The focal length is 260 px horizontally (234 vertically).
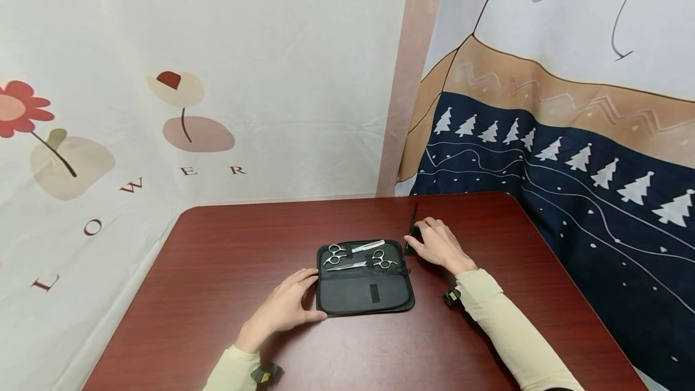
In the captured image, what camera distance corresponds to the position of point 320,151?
0.62m

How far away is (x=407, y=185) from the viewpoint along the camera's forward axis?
75.1 cm

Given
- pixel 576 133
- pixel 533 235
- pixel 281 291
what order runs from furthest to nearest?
pixel 533 235 > pixel 576 133 > pixel 281 291

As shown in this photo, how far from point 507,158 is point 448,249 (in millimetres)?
352

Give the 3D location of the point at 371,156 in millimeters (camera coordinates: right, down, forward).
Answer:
(36, -108, 648)

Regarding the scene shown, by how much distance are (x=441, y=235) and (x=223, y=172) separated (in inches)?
22.40

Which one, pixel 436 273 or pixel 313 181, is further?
pixel 313 181

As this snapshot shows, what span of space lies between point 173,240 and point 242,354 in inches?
16.94

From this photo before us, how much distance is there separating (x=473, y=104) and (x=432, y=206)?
0.33 m

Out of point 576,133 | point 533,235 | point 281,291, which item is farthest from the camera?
point 533,235

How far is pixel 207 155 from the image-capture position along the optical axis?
2.036 ft

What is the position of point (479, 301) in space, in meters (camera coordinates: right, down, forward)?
(0.222, 0.215, 0.464)

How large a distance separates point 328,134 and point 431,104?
23.7cm

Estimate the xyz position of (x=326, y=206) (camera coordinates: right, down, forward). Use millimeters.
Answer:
(-93, 38, 780)

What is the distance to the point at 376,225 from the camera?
717 millimetres

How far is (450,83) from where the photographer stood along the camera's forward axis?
536 millimetres

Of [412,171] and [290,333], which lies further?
[412,171]

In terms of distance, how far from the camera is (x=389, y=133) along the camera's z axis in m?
0.60

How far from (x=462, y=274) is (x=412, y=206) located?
0.30 metres

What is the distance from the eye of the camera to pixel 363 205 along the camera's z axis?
78.3 cm

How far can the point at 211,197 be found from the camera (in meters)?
0.74

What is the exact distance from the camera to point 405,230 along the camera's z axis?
695 mm

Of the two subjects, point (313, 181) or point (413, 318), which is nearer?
point (413, 318)
